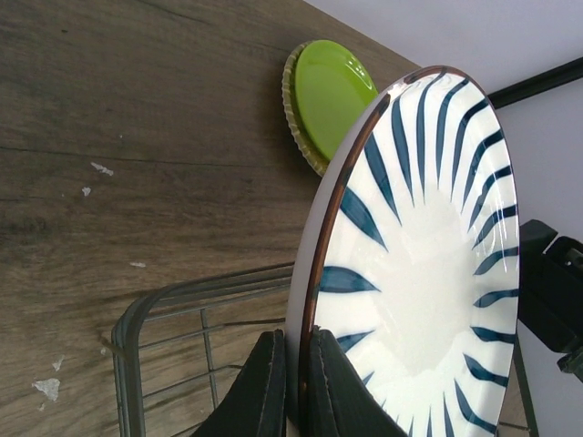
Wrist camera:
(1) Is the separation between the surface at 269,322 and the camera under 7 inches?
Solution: no
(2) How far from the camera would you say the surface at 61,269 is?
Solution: roughly 8.7 inches
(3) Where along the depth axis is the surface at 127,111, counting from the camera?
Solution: roughly 10.4 inches
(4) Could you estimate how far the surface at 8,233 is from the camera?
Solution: roughly 8.1 inches
